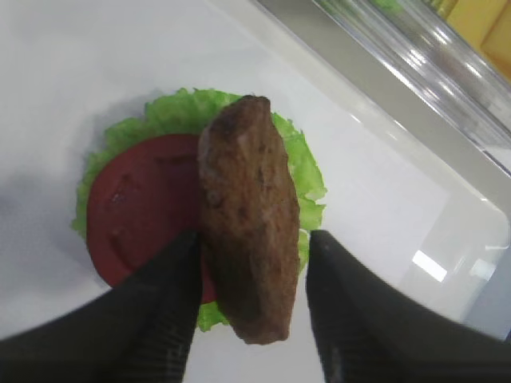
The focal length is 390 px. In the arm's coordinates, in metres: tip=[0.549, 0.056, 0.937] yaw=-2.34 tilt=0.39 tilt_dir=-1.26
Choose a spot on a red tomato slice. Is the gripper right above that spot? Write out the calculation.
Red tomato slice: pixel (142, 203)
Going straight down, the gripper lands at: (256, 259)
Error right in the image ≈ -0.039 m
Error up in the image ≈ 0.012 m
Image right, in the arm's axes = (cos(yaw), sin(yaw)) = (cos(-2.34), sin(-2.34)) = (-0.696, -0.718)
Image up, in the arm's axes = (-sin(yaw), cos(yaw)) = (0.718, -0.696)
Move = error right × image right + error up × image up = -0.039 × (-0.696, -0.718) + 0.012 × (0.718, -0.696) = (0.036, 0.020) m
Target = tip + move = (0.549, 0.056) + (0.036, 0.020) = (0.585, 0.076) m
Distance to move = √(0.036² + 0.020²) = 0.041 m
Lined up (within 0.02 m)? 0.041 ≥ 0.02, so no
